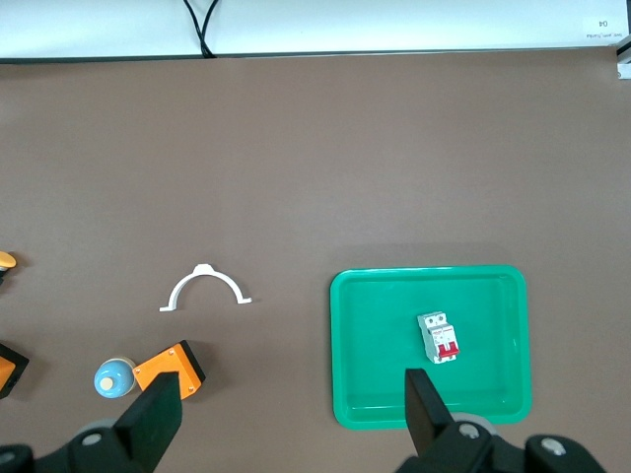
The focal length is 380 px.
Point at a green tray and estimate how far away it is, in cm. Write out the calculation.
Location: (378, 304)
Edge pixels: (332, 350), (527, 343)
Apparent size = √((527 - 332)² + (350 - 343)²) = 195 px
Physical size ≈ 32.8 cm
Distance from the camera = focal length × physical size / apparent size = 380 × 32.8 / 195 = 63.9 cm
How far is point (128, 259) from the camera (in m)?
0.65
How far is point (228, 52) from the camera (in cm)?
67.8
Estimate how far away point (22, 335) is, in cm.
63.9
